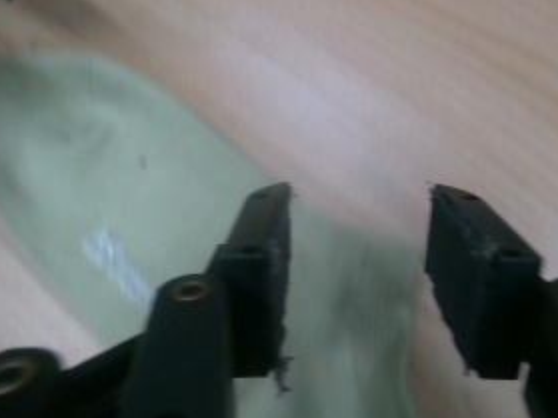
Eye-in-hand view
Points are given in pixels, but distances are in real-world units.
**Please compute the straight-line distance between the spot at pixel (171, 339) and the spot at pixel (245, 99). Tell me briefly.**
About 12.8 cm, straight-line.

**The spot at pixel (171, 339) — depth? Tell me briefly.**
Close to 6.2 cm.

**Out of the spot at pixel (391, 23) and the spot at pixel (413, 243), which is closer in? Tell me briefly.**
Looks like the spot at pixel (413, 243).

